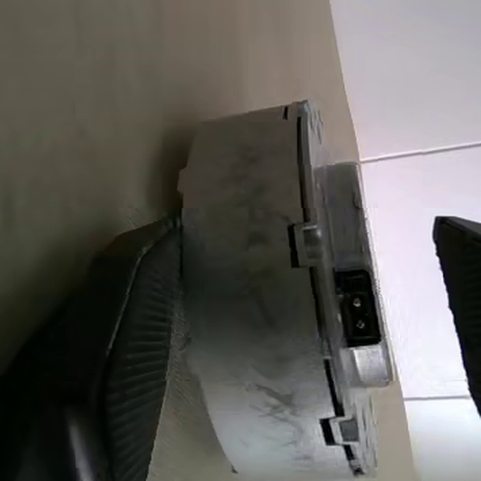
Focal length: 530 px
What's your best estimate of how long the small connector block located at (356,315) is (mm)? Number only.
15
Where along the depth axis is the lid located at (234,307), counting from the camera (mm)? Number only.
102
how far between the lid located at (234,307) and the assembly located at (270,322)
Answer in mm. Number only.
8
